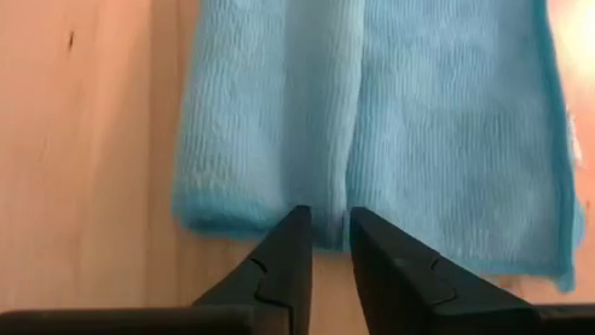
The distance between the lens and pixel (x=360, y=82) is 0.131 m.
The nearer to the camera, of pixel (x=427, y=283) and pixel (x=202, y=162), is pixel (x=427, y=283).
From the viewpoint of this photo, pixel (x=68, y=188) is 0.118 m away.
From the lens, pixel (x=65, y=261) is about 0.111 m away.
